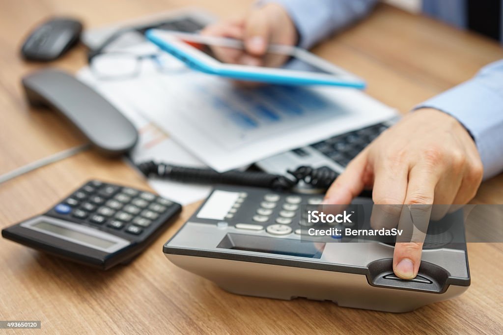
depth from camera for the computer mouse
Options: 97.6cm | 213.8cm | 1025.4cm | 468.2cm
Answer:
97.6cm
